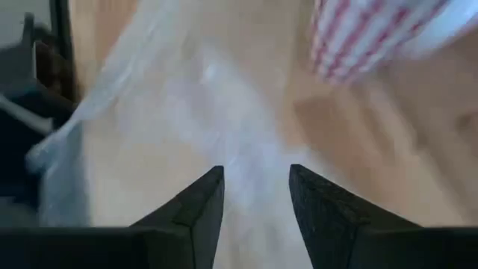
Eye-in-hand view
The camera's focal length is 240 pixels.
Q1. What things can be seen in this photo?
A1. A red-and-white striped object, a whitish see-through sheet like plastic, a dark object, a tan surface and two black gripper fingers are in view.

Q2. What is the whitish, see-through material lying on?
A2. The whitish, see-through material is lying on a tan or light brown surface.

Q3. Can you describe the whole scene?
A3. The blurry view looks down at a tan surface with whitish, translucent material like plastic spread across it. A red-and-white striped object, possibly a cup, is at the upper right, and something dark is at the left edge. Two black gripper fingers reach in from the bottom.

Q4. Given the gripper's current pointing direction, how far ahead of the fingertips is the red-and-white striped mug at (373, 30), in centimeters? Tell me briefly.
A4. About 7.5 cm, forward only.

